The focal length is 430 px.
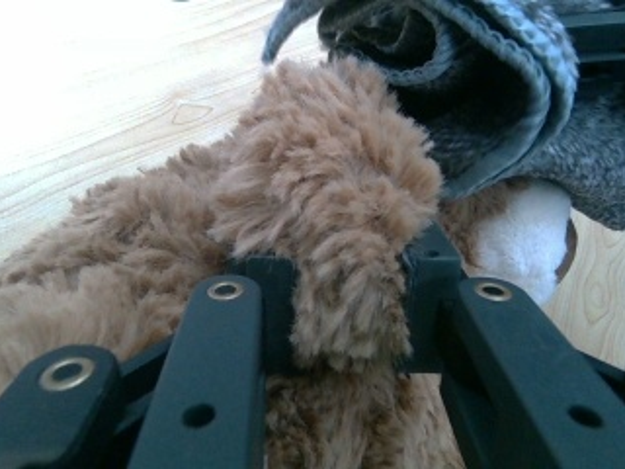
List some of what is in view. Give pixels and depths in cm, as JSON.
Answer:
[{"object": "bear", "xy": [334, 184], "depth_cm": 8.7}]

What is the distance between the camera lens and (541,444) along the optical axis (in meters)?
0.048

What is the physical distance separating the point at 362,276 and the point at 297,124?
37 mm

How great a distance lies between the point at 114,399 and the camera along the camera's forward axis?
0.060m

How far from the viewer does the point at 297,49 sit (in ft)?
1.154

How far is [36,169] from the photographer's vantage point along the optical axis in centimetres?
20.8

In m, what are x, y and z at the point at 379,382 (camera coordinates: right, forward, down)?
(0.014, 0.090, 0.031)

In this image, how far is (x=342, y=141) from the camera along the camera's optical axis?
0.093 m

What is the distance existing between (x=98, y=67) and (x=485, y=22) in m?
0.243

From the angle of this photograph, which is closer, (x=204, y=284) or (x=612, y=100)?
(x=204, y=284)

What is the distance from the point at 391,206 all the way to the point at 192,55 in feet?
0.871

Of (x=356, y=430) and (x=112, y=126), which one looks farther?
(x=112, y=126)

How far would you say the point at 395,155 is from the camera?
0.091 meters

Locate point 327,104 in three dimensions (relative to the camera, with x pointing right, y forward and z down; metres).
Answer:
(0.003, 0.098, -0.030)

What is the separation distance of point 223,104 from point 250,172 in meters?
0.207

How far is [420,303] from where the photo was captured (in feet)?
0.274

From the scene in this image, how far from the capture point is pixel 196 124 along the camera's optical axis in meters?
0.263

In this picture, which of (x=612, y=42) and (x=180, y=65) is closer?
(x=612, y=42)
